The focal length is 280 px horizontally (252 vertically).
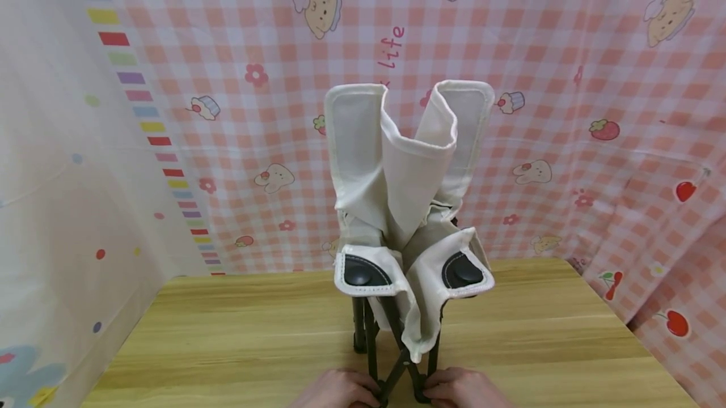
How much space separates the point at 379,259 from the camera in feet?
0.934

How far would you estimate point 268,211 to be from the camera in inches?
23.32

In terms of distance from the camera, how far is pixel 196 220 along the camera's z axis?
599 mm

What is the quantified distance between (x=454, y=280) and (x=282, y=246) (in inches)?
19.67

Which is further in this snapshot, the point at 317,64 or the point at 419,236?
the point at 317,64

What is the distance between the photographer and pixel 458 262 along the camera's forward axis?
281 mm

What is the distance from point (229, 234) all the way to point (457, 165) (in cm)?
51.5

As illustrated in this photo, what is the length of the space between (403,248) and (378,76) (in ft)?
0.968

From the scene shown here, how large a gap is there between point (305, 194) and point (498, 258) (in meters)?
0.517

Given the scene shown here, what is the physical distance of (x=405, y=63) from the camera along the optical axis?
43.2 cm

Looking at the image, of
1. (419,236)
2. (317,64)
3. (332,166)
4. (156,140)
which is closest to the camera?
(332,166)

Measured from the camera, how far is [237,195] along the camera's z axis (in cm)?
54.7

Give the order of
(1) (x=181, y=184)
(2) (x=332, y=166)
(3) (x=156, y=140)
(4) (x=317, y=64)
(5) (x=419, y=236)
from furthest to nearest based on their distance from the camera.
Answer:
(1) (x=181, y=184) > (3) (x=156, y=140) > (4) (x=317, y=64) > (5) (x=419, y=236) > (2) (x=332, y=166)

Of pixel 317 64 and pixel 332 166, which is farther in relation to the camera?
pixel 317 64

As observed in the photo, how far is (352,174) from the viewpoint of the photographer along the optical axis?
12.48 inches

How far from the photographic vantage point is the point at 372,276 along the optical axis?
26.7cm

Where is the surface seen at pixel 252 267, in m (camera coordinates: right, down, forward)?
(-0.279, 0.174, 0.700)

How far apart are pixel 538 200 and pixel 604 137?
17.4 cm

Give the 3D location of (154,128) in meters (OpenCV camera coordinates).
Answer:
(-0.352, -0.141, 0.473)

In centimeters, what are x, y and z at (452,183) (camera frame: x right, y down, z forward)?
(9.7, -2.5, 31.7)

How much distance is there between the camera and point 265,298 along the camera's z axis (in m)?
0.660

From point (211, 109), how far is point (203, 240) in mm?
339

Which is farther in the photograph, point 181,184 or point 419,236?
point 181,184
